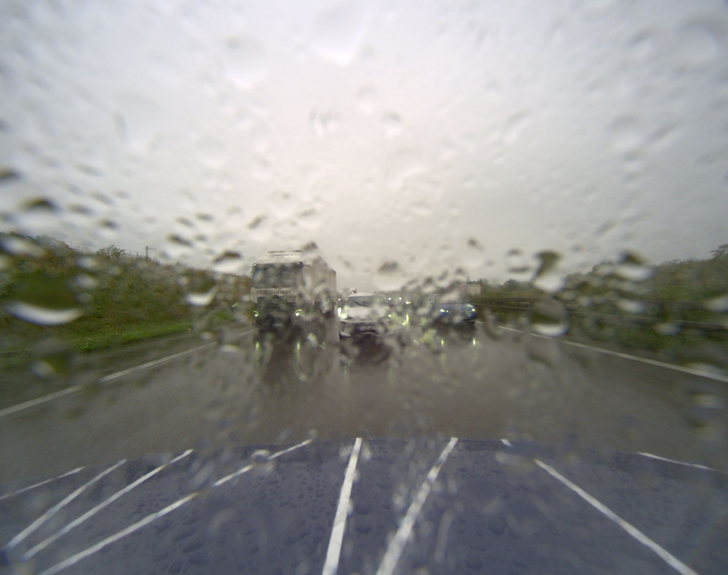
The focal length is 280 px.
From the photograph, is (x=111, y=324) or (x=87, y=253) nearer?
(x=111, y=324)

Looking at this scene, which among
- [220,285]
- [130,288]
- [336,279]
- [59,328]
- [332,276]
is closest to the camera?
[59,328]

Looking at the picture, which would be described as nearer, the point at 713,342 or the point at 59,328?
the point at 713,342

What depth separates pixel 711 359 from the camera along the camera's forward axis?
5610 millimetres

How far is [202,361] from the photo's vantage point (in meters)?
7.29

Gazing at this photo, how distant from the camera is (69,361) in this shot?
26.8ft

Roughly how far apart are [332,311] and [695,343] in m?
20.1

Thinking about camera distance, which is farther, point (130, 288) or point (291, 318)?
point (130, 288)

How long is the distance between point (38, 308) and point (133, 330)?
353 cm

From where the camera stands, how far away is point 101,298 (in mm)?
14941

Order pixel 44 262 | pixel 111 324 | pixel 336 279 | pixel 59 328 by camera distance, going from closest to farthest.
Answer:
1. pixel 59 328
2. pixel 111 324
3. pixel 44 262
4. pixel 336 279

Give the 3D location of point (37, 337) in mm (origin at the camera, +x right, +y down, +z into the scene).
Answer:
(-12262, 1880, 10315)

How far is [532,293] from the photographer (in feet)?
177

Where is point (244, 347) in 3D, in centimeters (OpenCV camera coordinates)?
(-407, 202, 939)

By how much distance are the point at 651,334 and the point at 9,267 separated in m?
24.2

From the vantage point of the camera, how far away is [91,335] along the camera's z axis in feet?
39.8

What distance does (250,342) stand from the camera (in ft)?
33.8

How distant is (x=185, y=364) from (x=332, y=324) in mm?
8865

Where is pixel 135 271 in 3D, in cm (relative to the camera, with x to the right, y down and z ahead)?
(-1735, -120, 2111)

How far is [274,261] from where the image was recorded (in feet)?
42.4

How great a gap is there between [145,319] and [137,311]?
0.91 metres

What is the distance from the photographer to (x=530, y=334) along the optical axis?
10846mm

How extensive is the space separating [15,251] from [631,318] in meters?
26.3
